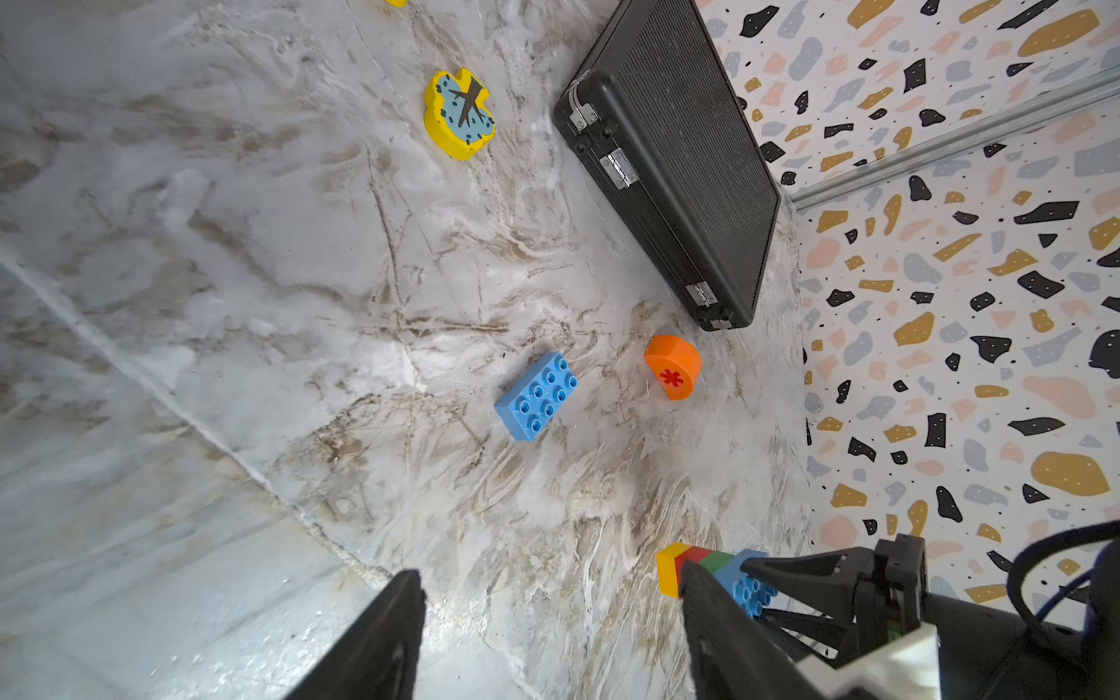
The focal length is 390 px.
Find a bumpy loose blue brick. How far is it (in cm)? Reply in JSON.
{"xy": [537, 397], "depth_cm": 28.3}
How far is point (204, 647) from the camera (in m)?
0.176
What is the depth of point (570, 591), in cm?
31.9
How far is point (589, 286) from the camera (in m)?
0.364
